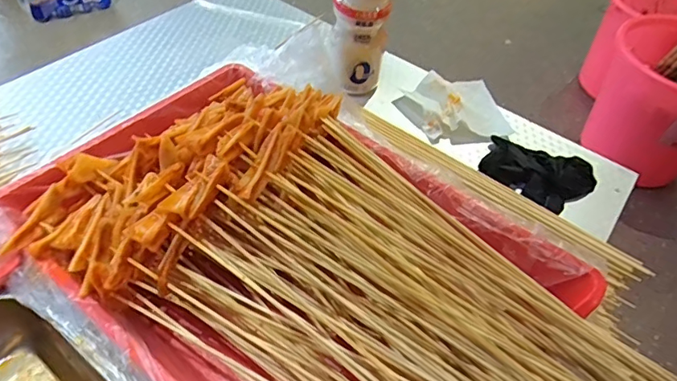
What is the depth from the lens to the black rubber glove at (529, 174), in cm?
51.3
